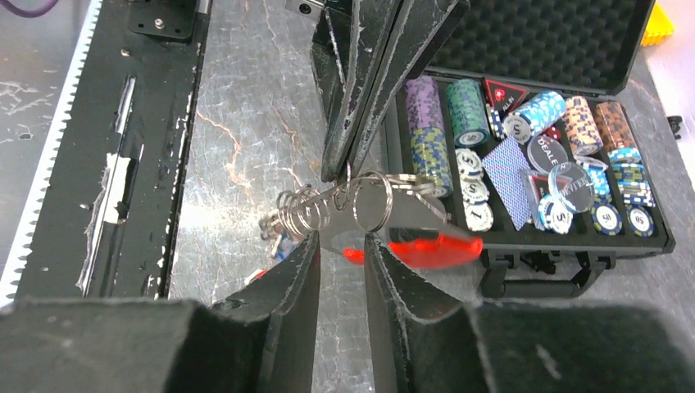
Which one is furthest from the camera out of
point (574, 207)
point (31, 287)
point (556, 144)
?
point (556, 144)

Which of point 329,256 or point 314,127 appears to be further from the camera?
point 314,127

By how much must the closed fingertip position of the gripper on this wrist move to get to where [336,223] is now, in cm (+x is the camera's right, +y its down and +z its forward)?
(-0.2, -0.6, -0.2)

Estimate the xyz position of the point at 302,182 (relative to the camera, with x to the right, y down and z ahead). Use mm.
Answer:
(-49, -17, 396)

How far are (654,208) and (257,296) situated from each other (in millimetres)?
510

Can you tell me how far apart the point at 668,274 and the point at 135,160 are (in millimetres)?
660

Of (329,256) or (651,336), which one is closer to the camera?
(651,336)

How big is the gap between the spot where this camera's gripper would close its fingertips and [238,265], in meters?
0.23

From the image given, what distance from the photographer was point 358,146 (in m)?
0.14

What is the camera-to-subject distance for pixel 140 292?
0.33 m

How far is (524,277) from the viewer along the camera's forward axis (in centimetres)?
40.6

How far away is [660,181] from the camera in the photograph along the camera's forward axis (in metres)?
0.51

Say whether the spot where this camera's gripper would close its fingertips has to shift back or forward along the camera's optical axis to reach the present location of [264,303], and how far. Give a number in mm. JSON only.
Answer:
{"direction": "back", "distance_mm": 73}

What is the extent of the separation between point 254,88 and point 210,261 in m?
0.21

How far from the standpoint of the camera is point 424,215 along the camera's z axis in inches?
5.75

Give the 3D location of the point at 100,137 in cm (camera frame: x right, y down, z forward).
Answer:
(-25.3, -6.2, 36.2)

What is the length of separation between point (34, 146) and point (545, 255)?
526 mm

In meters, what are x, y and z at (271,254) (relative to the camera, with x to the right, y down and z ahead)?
(-0.075, 0.058, 0.361)

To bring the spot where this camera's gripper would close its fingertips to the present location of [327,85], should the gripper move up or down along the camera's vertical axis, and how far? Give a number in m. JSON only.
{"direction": "up", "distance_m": 0.070}

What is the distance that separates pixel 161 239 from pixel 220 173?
8.7 centimetres

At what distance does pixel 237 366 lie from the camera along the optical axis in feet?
0.15

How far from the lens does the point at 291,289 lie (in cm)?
8.6

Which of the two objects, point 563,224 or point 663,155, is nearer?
point 563,224

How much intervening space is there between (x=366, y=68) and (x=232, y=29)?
15.20 inches

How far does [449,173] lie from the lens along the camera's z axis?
0.36 metres

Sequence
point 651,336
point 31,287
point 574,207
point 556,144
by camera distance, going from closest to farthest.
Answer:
point 651,336 → point 31,287 → point 574,207 → point 556,144

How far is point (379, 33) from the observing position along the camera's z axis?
0.420 feet
